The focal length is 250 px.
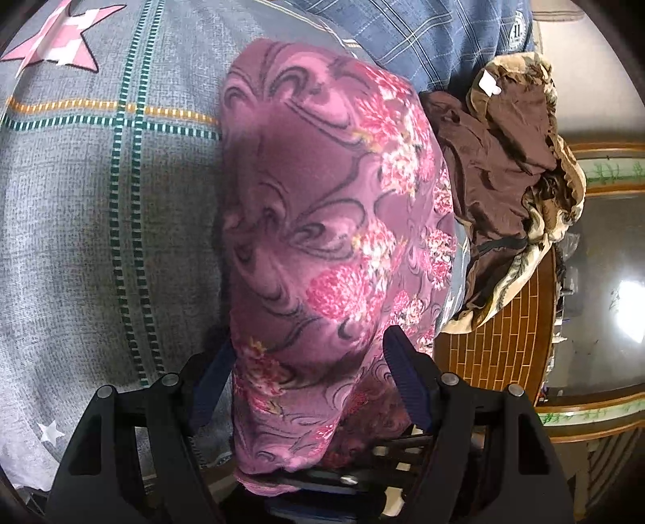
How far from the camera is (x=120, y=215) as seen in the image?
2.80 inches

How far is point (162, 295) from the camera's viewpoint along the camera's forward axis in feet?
0.286

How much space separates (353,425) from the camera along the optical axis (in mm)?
166

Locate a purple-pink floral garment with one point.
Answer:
[322, 210]

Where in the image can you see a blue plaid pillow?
(423, 36)

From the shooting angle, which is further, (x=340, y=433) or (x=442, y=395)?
(x=340, y=433)

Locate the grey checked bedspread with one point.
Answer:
(81, 201)

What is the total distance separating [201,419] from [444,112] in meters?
0.530

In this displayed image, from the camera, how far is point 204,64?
0.087 metres

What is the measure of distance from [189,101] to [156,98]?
0.055 ft

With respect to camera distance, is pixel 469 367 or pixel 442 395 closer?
pixel 442 395

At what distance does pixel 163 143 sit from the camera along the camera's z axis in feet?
0.264

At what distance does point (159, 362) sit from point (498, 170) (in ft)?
2.028

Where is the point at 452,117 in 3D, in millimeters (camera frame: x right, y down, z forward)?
(260, -275, 349)

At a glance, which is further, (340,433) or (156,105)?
(340,433)

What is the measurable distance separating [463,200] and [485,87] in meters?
0.265

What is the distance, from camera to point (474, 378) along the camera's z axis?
111.2cm

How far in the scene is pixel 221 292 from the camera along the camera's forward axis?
0.108m

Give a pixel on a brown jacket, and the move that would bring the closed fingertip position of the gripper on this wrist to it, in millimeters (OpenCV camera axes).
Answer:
(503, 181), offset (428, -222, 284)

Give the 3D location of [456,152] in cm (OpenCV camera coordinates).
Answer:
(23.3, -18.3, 32.8)

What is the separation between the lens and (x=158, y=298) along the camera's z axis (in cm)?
8.6
